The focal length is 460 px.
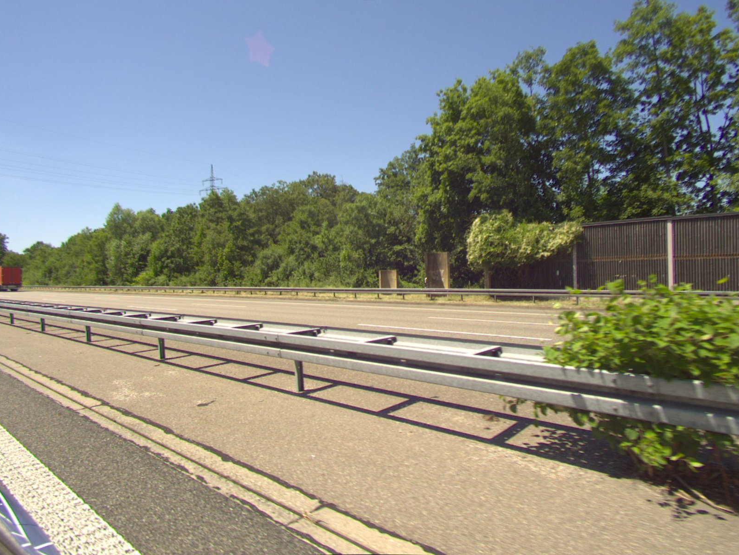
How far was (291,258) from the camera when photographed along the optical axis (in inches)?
1662

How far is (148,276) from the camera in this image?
55.8 m

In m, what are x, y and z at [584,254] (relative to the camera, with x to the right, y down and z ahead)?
(10.45, -1.07, 22.31)

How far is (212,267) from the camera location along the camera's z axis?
47.0 meters

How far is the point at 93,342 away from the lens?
11167mm

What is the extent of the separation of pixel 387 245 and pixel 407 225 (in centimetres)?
412

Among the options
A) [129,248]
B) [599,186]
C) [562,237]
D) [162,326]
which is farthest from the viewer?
[129,248]

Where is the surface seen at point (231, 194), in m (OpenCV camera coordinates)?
(-17.54, -10.26, 58.76)

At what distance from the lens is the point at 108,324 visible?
9.35m

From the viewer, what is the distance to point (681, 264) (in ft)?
64.8

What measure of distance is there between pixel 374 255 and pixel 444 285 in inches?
346

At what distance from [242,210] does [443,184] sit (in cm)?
3455

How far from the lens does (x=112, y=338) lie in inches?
454

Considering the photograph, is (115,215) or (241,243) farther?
(115,215)

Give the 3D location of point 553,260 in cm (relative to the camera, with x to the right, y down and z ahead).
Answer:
(939, -86, 2353)

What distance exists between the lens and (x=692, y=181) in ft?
76.3

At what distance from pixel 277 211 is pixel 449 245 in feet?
145

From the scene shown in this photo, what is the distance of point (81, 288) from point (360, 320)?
6466cm

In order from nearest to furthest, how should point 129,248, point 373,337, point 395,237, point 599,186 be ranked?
point 373,337, point 599,186, point 395,237, point 129,248

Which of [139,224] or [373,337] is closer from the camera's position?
[373,337]

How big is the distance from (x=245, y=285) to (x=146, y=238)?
86.2 ft

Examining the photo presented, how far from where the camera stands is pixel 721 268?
61.9 ft
